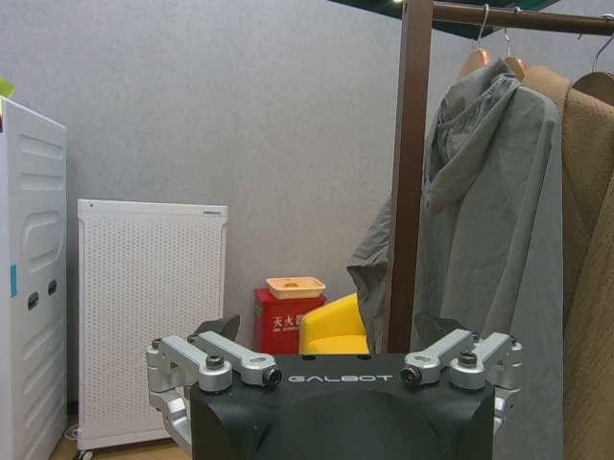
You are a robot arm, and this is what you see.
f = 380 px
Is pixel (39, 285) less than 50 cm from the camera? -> no
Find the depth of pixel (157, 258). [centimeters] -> ~150.7 cm
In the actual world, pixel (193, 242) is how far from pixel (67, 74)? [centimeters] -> ~95.8 cm
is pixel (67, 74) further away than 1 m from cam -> yes
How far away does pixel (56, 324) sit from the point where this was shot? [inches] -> ~59.9 in
